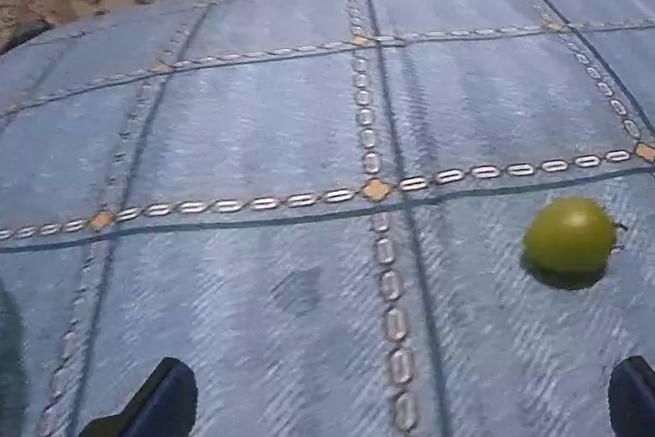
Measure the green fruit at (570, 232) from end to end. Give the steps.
Actual size: about 2.7 cm
Opposite edges: (570, 197), (570, 274)
Size in the image = 274 - 197 = 77 px
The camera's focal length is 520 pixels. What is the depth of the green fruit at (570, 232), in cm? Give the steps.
Distance = focal length * actual size / size in the image = 520 * 2.7 / 77 = 18.2 cm
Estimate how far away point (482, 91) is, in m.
0.260
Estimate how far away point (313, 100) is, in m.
0.261
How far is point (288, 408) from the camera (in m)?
0.154
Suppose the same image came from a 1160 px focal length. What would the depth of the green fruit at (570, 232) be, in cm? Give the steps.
Distance = focal length * actual size / size in the image = 1160 * 2.7 / 77 = 40.7 cm
